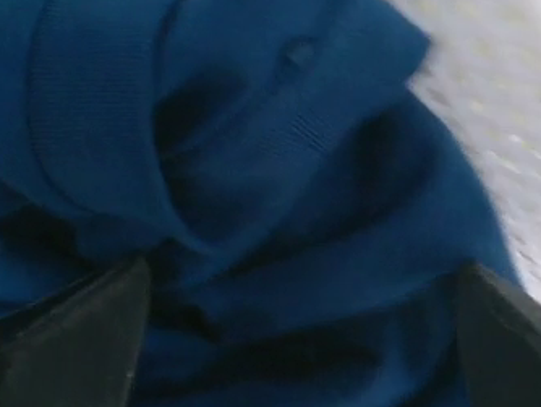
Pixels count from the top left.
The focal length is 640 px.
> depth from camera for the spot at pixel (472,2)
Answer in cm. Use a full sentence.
The spot at pixel (472,2) sits 22 cm from the camera.
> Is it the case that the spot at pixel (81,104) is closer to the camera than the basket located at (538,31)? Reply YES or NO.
YES.
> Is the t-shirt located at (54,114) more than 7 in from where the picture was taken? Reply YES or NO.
NO.
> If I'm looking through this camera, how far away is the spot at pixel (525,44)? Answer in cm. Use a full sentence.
The distance from the camera to the spot at pixel (525,44) is 23 cm.
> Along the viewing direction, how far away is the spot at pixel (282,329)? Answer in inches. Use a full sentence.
The spot at pixel (282,329) sits 6 in from the camera.
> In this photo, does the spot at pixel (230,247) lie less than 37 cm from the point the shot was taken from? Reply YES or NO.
YES.
